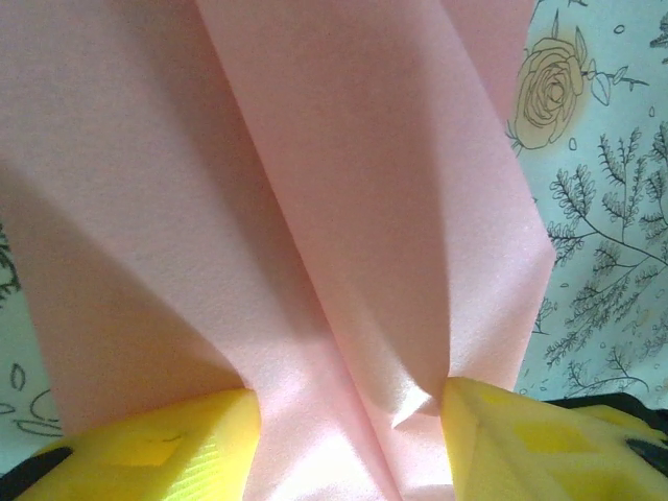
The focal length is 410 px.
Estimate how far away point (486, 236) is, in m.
0.10
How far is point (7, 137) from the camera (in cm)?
5.5
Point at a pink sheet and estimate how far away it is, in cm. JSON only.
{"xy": [172, 286], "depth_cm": 7.3}
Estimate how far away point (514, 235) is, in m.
0.10
